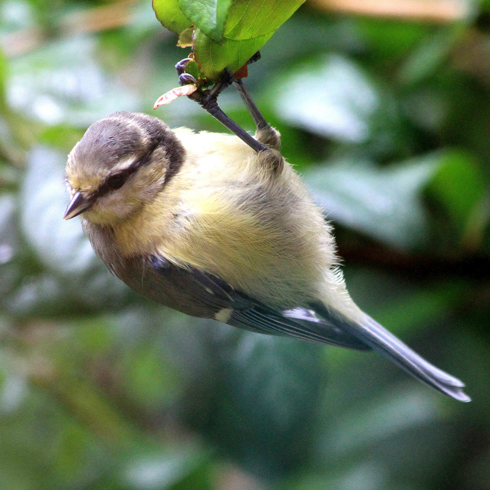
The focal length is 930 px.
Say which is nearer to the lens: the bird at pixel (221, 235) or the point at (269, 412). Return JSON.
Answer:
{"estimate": "bird at pixel (221, 235)"}
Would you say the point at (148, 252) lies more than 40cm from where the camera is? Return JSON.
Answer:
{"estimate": false}
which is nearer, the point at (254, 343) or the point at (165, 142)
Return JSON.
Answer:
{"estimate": "point at (165, 142)"}
